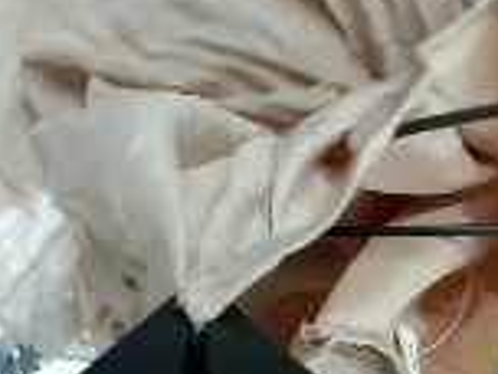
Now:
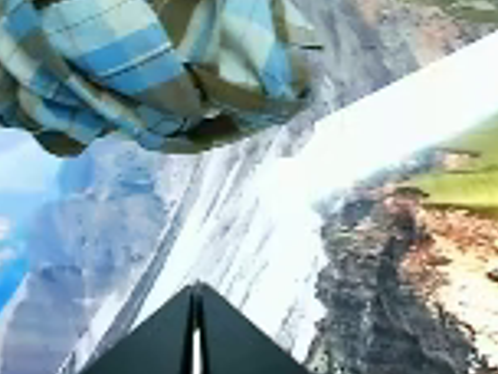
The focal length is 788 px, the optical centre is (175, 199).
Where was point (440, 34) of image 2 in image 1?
out of view
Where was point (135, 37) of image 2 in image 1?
out of view
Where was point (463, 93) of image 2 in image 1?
out of view
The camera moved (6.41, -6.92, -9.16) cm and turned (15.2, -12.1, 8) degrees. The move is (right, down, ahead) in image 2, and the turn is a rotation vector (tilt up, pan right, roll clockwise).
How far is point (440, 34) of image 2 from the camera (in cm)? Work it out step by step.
Match in image 1: out of view, so can't triangulate
Estimated depth ≈ 66.5 cm
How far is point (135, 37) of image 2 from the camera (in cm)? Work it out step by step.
Match in image 1: out of view, so can't triangulate
Estimated depth ≈ 58.8 cm
